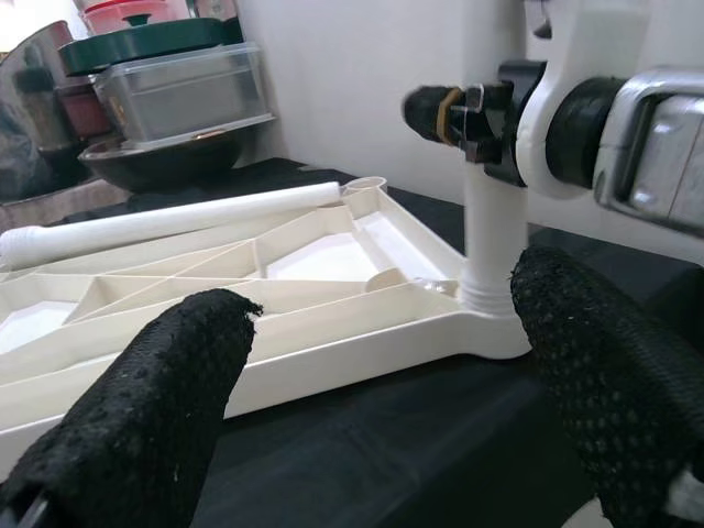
Okay, the point at (498, 133) versus the point at (231, 172): which one's closer to the camera? Format: JSON
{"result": "point at (498, 133)"}
Depth of the point at (201, 167) from the viewer in inches? Format: JSON
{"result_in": 30.6}
Please give distance of the point at (231, 172) from the point at (498, 133). I need it in inches. Format: JSON
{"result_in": 27.6}
Pick the nearer of the point at (34, 45) and the point at (512, 246). Format: JSON
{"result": "point at (512, 246)"}
